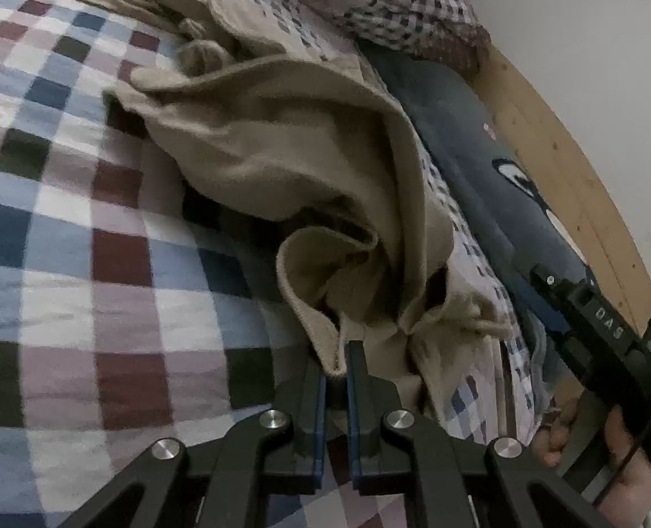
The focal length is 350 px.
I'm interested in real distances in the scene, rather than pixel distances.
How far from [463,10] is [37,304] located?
1.09m

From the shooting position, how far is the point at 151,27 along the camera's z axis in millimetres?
203

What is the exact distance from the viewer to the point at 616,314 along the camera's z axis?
0.14 m

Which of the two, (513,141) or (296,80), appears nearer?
(296,80)

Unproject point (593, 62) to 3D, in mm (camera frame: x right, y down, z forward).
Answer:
(904, -685, 751)

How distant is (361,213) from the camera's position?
0.15m

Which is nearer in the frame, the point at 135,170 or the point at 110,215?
the point at 110,215

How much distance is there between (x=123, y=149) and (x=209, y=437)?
13.9cm

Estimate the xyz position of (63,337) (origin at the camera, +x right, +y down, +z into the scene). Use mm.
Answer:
(-80, 22, 81)

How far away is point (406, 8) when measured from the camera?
678 mm

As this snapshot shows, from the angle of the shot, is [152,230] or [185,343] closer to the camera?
[185,343]

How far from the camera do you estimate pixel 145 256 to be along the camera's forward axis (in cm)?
12.4

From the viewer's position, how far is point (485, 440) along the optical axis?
0.28 m

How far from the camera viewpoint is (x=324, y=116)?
141 mm

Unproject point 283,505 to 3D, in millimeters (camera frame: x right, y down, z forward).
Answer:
(-17, 96, 113)

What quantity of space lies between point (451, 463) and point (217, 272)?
0.12 m

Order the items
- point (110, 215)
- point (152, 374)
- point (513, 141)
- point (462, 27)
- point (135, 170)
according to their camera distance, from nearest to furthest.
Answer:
1. point (152, 374)
2. point (110, 215)
3. point (135, 170)
4. point (462, 27)
5. point (513, 141)

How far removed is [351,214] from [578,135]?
3.508 ft

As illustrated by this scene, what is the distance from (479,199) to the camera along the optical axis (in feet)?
2.16

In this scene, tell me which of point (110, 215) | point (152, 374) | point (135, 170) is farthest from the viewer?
point (135, 170)

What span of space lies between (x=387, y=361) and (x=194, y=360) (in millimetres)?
99

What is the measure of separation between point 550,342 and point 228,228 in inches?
22.24

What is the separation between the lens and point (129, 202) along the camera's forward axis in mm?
138
